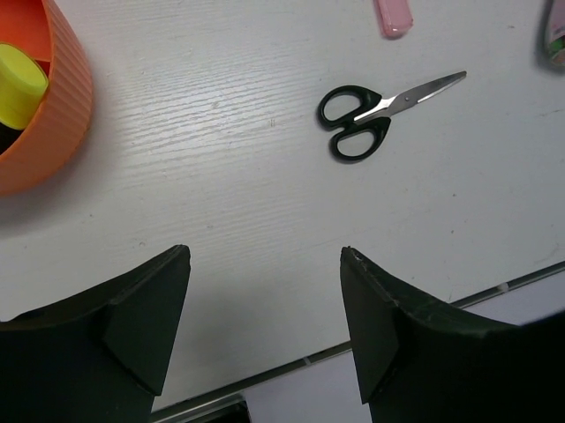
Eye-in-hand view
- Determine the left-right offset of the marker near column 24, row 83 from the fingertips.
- 0.111 metres left
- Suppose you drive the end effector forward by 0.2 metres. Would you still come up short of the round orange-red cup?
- No
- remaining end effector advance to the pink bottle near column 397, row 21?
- 0.238 metres
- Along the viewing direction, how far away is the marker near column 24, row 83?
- 0.157 metres
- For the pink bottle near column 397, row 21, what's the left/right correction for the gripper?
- 0.110 metres right
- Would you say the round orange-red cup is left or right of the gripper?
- Left
